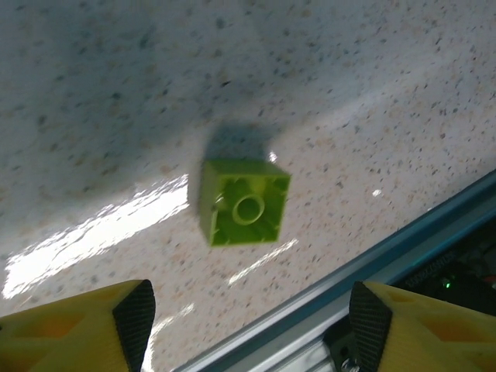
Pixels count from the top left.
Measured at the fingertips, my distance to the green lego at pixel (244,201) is 4.2 cm.
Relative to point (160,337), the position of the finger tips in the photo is higher.
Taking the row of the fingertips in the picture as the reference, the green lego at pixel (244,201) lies above it.
